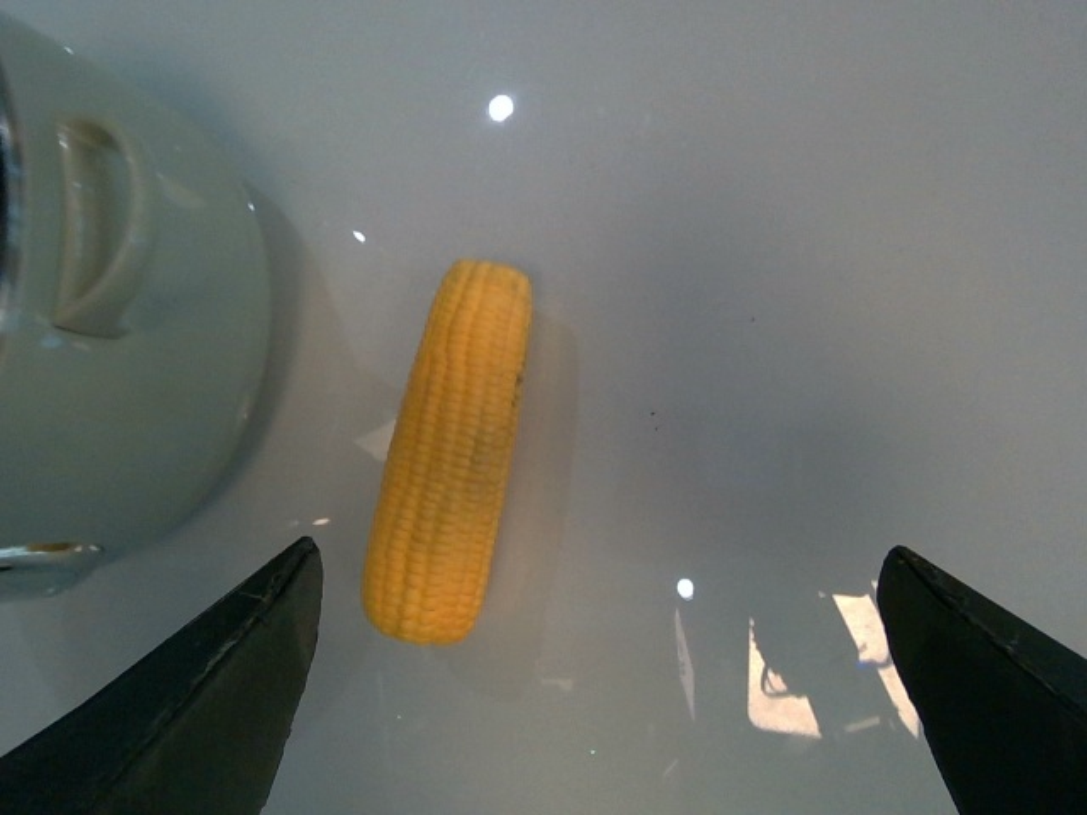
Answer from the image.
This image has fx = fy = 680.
Measured across, the corn comes to 4.8 cm.
The overall length of the corn works out to 14.9 cm.
The z-distance from the camera to the corn is 25.4 cm.
